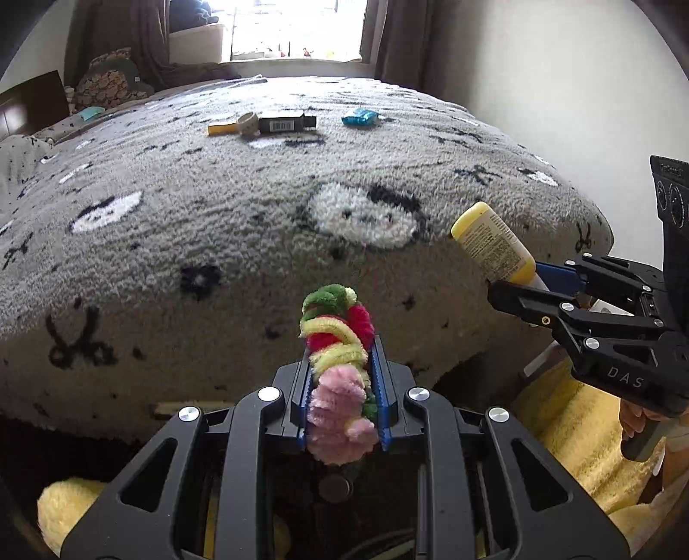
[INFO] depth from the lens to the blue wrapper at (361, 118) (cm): 37.4
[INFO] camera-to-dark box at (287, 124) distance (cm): 31.9
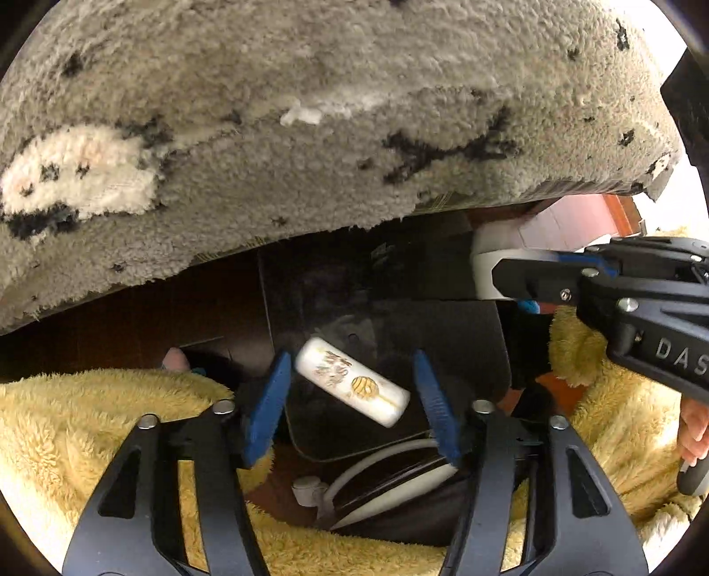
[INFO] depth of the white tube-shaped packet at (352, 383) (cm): 11.0
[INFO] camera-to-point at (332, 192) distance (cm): 13.9
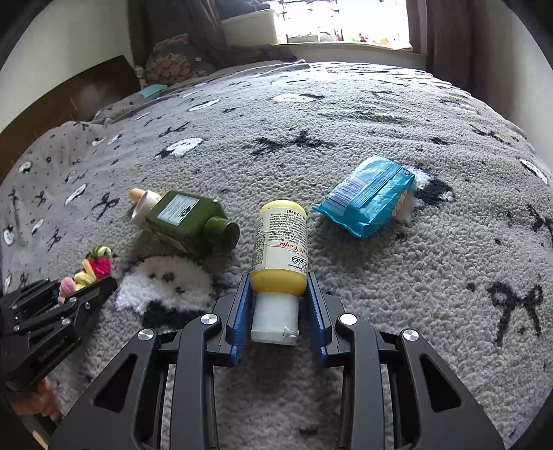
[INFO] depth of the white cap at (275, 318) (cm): 9.2
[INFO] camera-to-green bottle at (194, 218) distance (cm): 13.8
